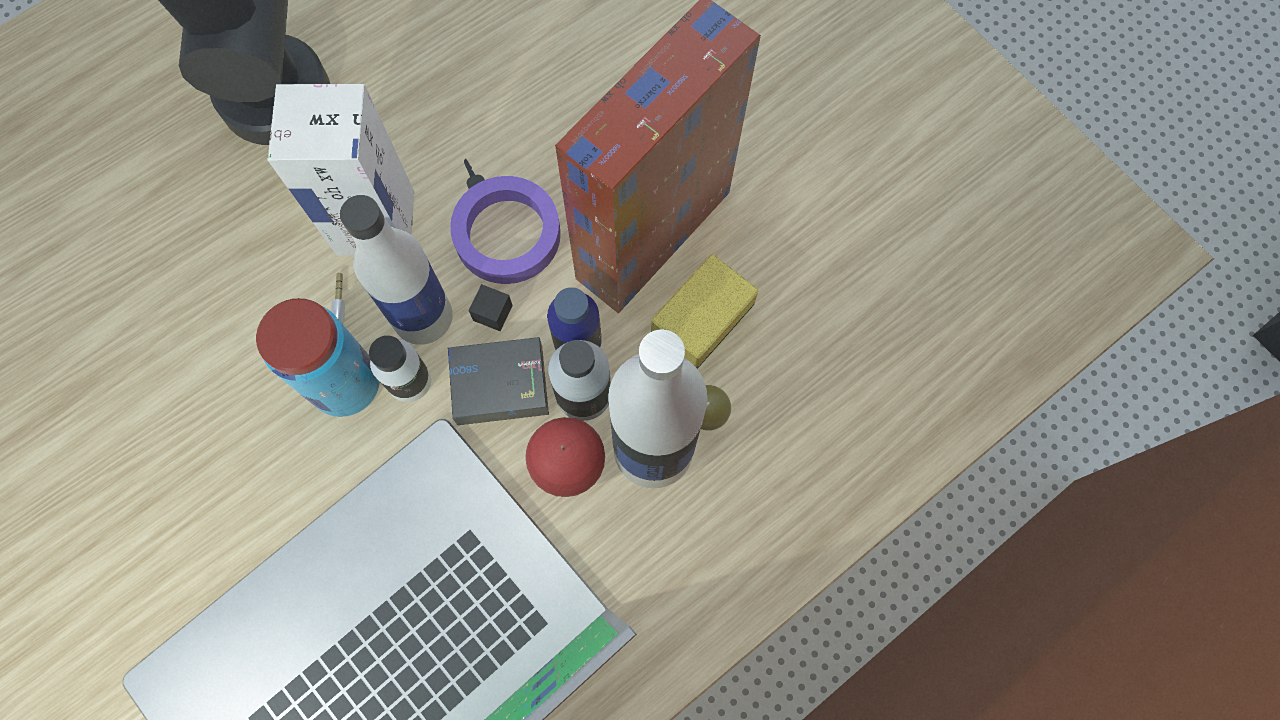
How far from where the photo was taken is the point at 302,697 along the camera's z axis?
849 millimetres

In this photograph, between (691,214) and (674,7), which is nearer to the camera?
(691,214)

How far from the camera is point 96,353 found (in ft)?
3.130

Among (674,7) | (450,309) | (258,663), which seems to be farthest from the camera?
(674,7)

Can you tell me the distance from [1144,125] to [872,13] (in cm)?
91.3

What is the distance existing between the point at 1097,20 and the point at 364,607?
165.4 cm

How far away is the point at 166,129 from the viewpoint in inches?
40.47

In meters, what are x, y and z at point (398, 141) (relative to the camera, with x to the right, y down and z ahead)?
(-0.253, -0.229, 1.025)

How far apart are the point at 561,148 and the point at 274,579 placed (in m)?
0.471

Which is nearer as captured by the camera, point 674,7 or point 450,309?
point 450,309

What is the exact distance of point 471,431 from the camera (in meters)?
0.933

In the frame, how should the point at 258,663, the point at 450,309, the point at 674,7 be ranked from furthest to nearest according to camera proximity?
the point at 674,7 → the point at 450,309 → the point at 258,663

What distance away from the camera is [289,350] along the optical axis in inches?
31.47

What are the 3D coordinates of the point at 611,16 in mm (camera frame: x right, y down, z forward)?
(-31, -376, 1072)

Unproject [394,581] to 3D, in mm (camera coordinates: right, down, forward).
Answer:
(-220, 199, 879)

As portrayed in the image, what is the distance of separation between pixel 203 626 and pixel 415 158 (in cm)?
49.5

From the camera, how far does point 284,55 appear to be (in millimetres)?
967

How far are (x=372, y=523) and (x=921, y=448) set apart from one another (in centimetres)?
51.7

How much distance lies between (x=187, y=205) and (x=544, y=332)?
39.3 cm

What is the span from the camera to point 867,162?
102.0 cm

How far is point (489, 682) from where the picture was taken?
33.61 inches

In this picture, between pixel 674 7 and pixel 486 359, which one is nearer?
pixel 486 359

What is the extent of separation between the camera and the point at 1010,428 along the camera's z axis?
36.86 inches
